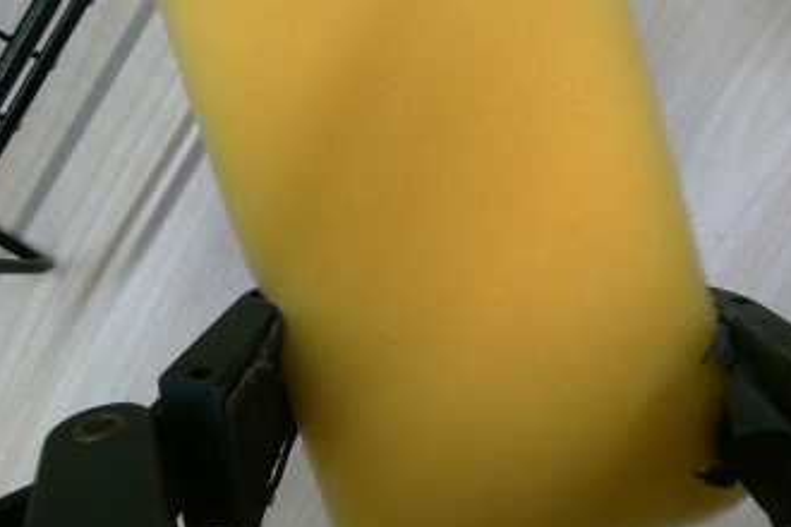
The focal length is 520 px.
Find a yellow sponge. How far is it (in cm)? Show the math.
Pixel: (437, 147)
Edge pixels: (278, 303), (678, 194)
Apparent span = √((678 − 278)² + (303 − 194)²) = 415 px
Real span ≈ 6.8 cm
Distance = focal length × real span / apparent span = 520 × 6.8 / 415 = 8.5 cm
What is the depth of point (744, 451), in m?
0.078
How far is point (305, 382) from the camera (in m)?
0.085
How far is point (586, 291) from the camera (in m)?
0.080
